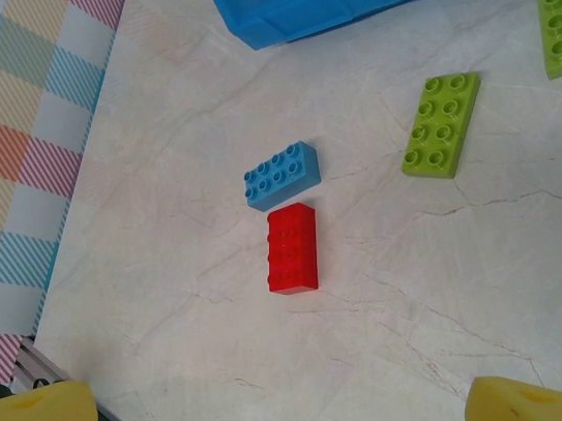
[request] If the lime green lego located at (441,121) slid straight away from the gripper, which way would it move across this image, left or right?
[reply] right
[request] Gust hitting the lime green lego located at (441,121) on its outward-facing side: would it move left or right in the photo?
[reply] left
